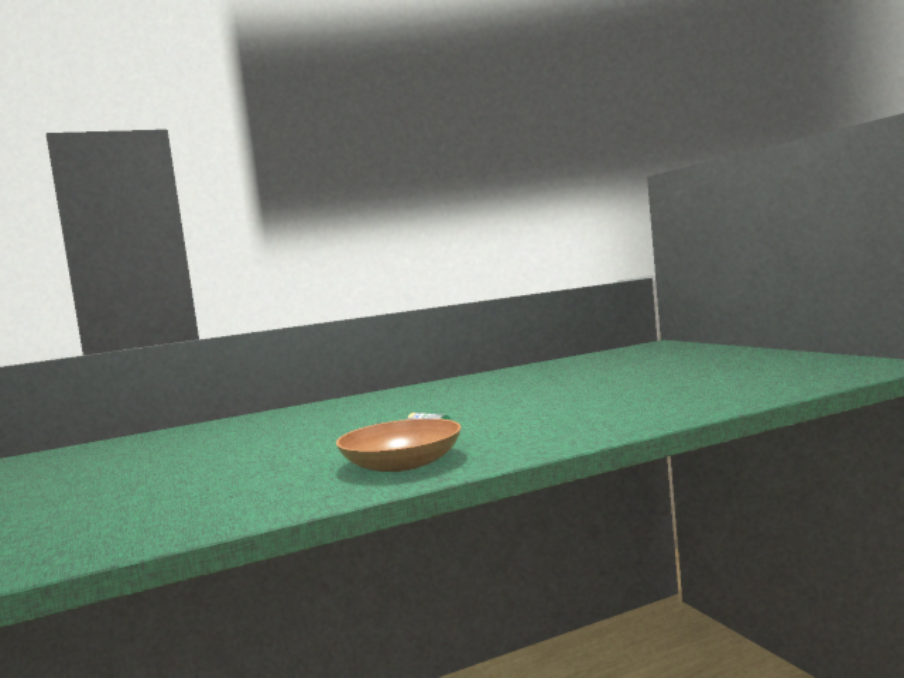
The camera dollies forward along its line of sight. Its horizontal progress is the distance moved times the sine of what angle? 84°.
